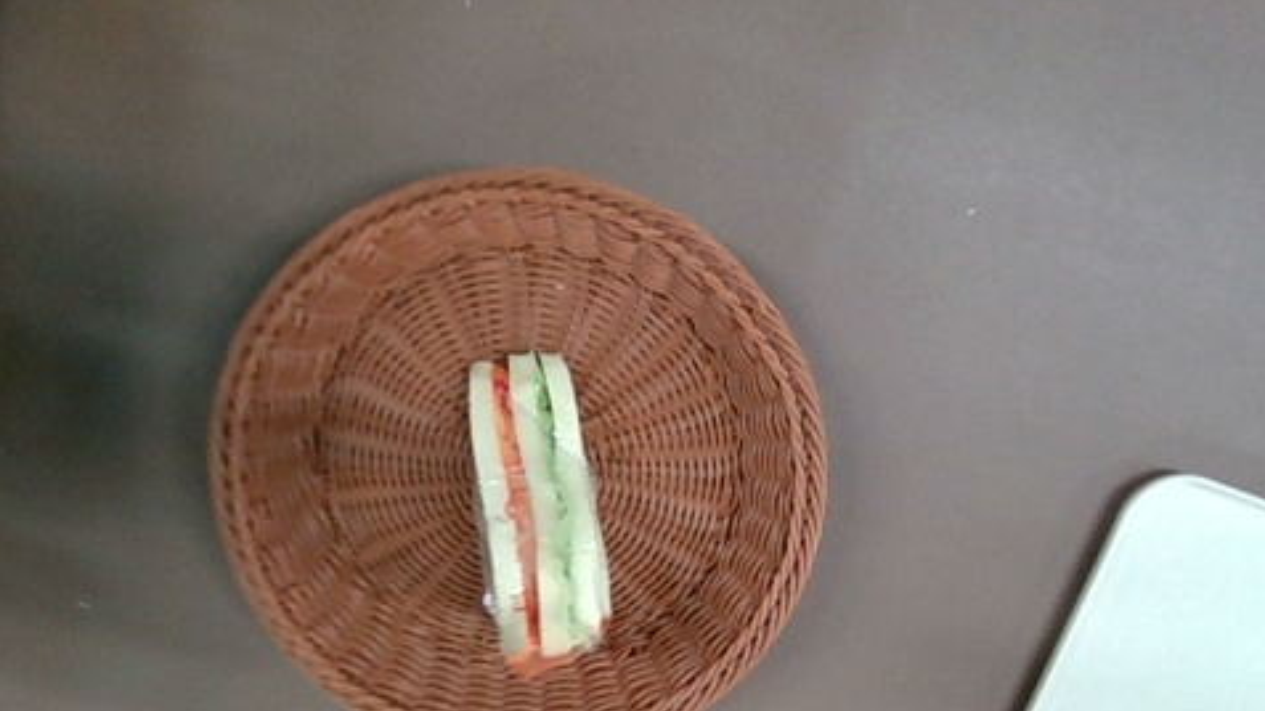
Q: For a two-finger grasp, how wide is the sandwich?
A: Approx. 5.2cm
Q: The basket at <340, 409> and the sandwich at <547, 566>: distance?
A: Approx. 15.5cm
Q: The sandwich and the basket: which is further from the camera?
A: The basket
